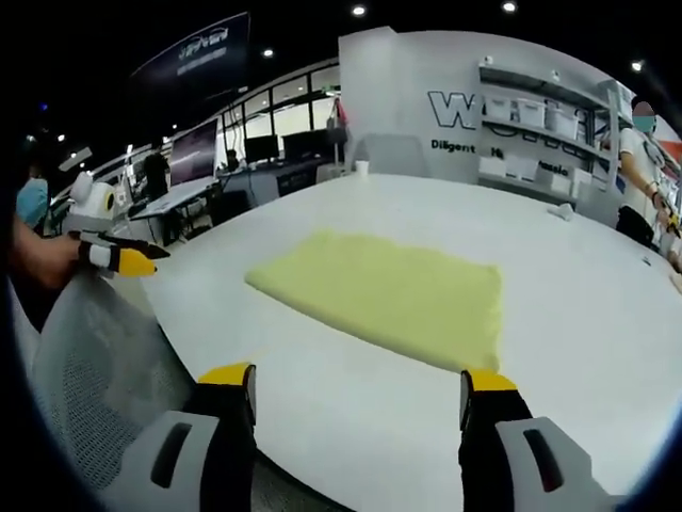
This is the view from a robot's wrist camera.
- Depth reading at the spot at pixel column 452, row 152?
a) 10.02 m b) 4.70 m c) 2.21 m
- c
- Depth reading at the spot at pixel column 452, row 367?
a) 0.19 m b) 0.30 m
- a
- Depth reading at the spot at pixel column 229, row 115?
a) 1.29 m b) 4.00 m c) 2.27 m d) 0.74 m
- b
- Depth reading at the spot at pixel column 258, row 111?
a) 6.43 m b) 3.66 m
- b
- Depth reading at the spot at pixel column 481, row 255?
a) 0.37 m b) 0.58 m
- a
